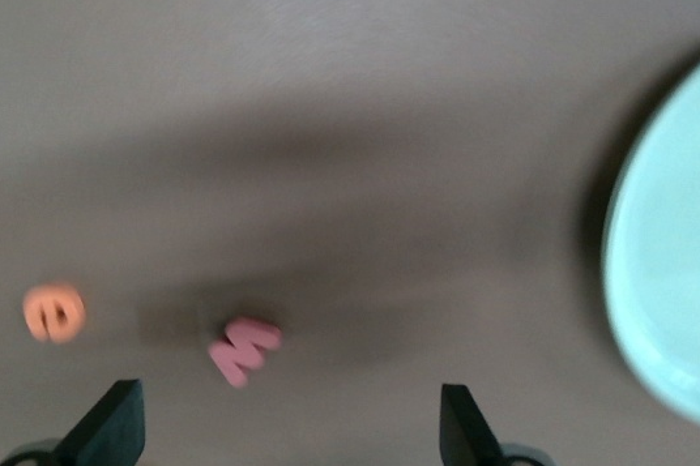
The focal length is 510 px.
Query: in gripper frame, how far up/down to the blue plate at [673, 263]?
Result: 26 mm up.
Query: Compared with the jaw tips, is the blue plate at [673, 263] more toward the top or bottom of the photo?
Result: Top.
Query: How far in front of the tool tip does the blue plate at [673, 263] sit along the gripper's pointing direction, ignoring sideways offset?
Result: 73 mm.
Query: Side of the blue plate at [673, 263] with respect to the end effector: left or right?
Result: Right.
